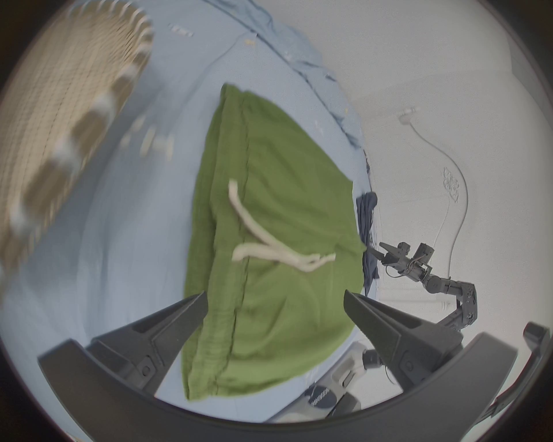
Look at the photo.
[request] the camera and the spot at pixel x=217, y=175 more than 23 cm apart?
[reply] no
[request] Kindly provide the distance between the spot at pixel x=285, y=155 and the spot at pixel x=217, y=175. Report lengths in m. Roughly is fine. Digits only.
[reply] 0.09
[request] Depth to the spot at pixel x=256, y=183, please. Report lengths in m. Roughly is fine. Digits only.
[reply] 0.15
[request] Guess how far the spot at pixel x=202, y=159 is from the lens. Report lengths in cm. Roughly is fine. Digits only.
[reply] 14
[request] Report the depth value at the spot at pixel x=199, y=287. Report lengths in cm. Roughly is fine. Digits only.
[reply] 11
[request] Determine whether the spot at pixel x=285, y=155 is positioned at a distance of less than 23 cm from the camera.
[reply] yes
